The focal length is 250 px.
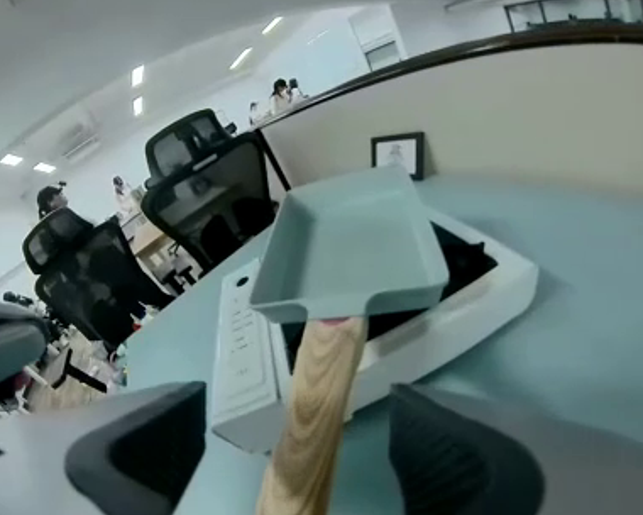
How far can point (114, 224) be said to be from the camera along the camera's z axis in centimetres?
97.0

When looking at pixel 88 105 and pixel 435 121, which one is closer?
pixel 435 121

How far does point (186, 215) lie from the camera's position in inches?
33.54

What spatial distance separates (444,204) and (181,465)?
540 millimetres

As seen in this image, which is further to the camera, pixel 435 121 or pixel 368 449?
pixel 435 121

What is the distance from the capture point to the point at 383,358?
0.201 m

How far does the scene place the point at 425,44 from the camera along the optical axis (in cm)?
391.0

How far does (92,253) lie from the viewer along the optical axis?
0.906 meters

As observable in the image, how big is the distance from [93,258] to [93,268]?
0.157 ft

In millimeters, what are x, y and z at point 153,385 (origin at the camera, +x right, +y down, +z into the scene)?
(-294, 230, 369)

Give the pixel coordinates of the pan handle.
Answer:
(298,471)

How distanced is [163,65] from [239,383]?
6.091 metres

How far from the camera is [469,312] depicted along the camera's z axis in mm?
203

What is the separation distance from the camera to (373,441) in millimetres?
212

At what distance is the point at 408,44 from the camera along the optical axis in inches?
149.47

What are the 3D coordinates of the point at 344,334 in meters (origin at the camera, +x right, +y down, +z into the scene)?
(0.015, 0.050, 0.163)

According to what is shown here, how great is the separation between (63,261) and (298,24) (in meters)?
6.079
